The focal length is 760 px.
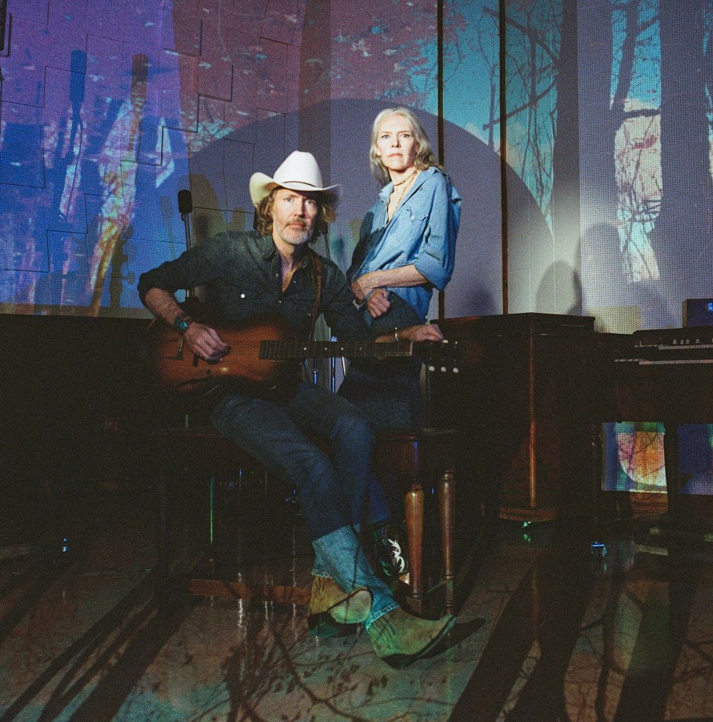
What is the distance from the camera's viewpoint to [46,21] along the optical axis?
3857 mm

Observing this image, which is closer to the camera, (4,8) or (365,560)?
(365,560)

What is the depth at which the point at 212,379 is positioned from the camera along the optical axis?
7.23ft

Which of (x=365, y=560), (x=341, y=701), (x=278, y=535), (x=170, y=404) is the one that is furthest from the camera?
(x=278, y=535)

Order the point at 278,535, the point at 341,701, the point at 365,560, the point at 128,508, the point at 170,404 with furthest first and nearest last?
the point at 128,508
the point at 278,535
the point at 170,404
the point at 365,560
the point at 341,701

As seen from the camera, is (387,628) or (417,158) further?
(417,158)

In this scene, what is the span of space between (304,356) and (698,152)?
247 cm

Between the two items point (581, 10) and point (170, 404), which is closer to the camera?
point (170, 404)

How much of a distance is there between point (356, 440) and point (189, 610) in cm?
74

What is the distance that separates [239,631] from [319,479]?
465 mm

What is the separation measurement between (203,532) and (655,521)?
6.40ft

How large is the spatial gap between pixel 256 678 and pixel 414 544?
59 cm

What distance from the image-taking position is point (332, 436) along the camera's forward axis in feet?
6.90

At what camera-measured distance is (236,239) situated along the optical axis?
2410mm

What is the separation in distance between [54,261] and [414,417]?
2.28 meters

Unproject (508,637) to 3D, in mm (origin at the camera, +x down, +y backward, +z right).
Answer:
(708, -1951, 390)

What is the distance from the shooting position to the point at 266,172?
4.46 metres

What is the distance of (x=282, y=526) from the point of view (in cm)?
368

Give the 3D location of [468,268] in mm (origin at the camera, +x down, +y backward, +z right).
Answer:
(-513, -4207, 621)

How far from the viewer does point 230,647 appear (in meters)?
1.89

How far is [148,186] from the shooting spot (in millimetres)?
4109

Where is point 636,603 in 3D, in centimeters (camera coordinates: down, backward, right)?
(72, -226, 83)

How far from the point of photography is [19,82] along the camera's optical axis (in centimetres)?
376
